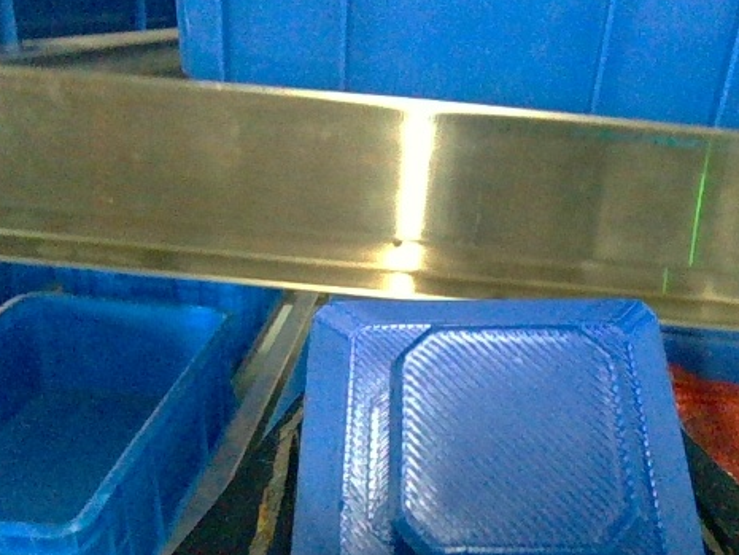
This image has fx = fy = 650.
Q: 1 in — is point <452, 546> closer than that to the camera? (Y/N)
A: N
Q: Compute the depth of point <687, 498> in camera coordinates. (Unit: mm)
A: 64
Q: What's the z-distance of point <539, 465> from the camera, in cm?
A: 6.4
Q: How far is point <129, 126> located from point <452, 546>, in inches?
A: 11.7
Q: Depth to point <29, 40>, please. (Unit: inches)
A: 17.4
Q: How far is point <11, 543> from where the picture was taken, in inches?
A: 21.8
